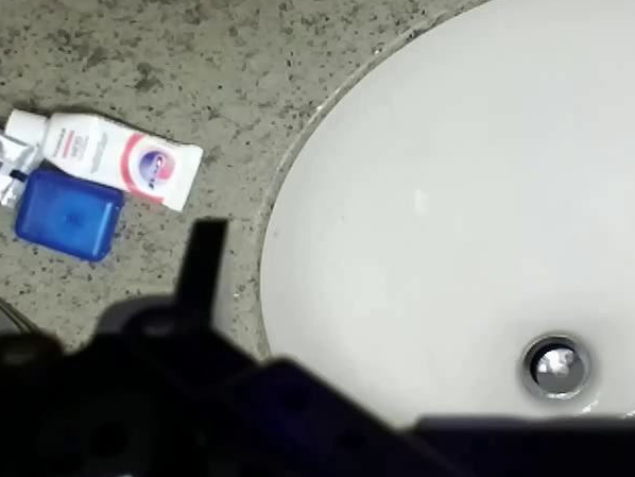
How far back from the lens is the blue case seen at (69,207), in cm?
42 cm
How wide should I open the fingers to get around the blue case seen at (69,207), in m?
0.05 m
